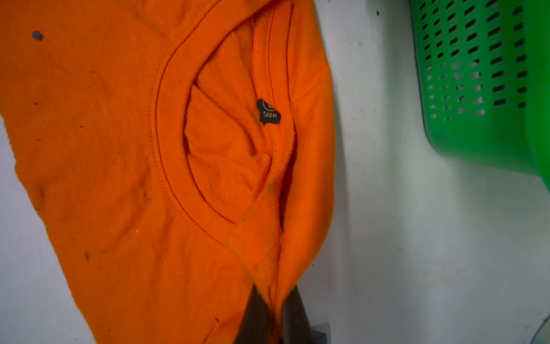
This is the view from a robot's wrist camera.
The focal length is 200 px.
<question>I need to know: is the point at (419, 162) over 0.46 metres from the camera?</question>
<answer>no</answer>
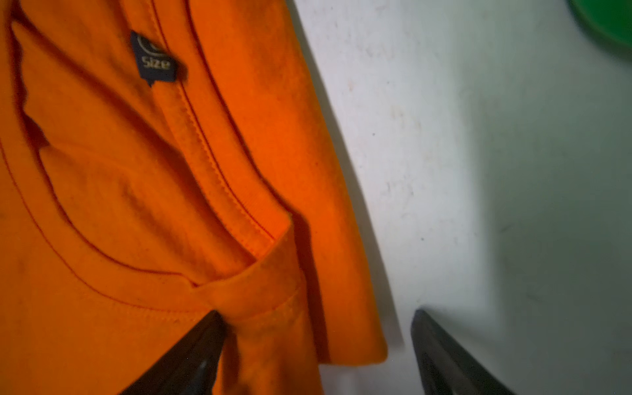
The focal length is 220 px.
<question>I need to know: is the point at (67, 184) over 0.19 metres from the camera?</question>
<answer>no</answer>
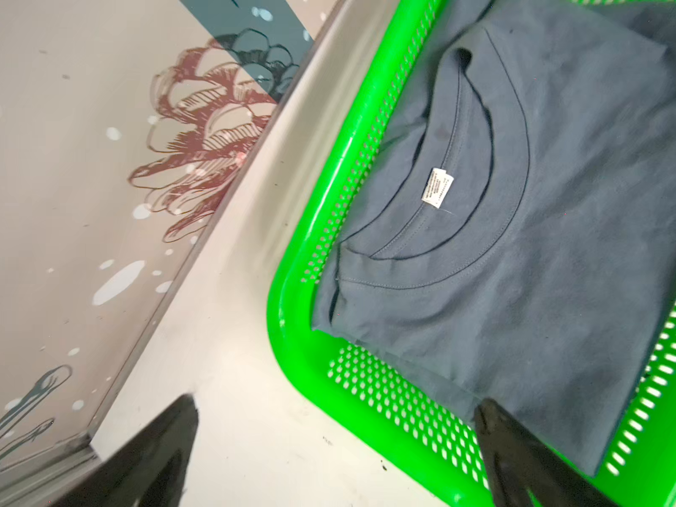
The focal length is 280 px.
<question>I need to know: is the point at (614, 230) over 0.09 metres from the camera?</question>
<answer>yes</answer>
